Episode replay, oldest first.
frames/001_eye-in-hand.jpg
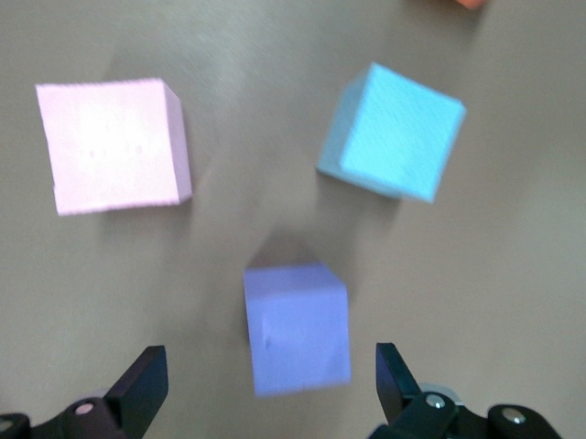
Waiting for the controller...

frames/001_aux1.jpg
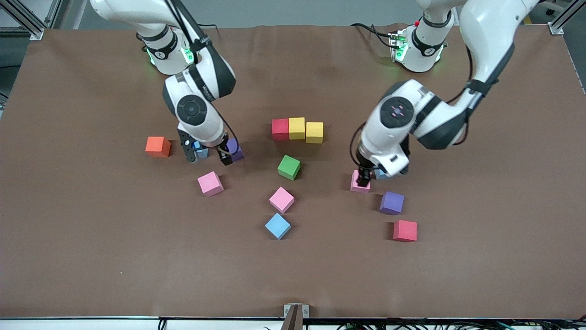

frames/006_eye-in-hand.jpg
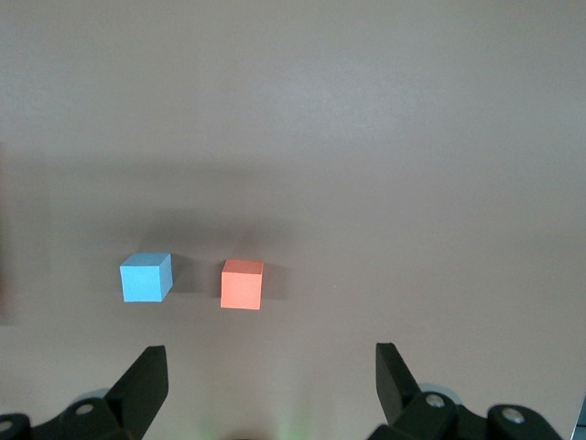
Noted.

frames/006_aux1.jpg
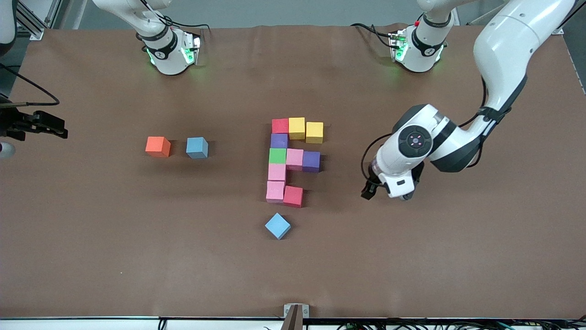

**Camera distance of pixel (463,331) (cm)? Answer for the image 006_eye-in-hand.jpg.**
66cm

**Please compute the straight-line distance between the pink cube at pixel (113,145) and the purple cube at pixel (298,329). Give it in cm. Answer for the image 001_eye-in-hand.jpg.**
14cm

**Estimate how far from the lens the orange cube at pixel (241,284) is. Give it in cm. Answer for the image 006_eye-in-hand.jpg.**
55cm

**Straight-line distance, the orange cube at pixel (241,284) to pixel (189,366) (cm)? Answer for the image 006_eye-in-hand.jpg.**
22cm

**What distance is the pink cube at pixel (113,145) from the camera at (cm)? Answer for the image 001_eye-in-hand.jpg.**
18cm

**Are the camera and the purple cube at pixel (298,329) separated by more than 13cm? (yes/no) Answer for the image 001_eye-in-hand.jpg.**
Yes

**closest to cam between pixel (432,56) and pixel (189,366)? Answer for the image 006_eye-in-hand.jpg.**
Pixel (432,56)

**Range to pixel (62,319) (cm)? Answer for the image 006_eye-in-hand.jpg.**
61cm

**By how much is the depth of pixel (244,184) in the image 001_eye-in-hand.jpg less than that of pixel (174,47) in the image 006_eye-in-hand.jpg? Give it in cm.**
27cm

